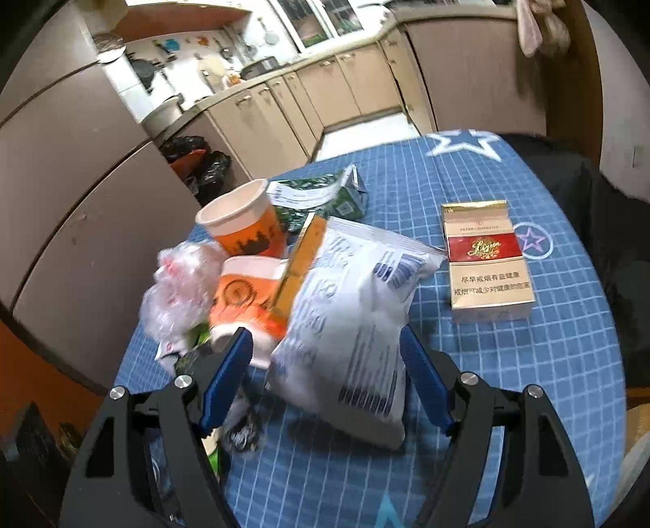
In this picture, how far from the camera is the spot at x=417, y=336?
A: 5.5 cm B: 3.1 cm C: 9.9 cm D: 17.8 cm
C: 9.9 cm
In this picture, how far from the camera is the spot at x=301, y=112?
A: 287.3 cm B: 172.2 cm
B: 172.2 cm
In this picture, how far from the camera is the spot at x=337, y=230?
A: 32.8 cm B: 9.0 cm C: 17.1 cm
C: 17.1 cm
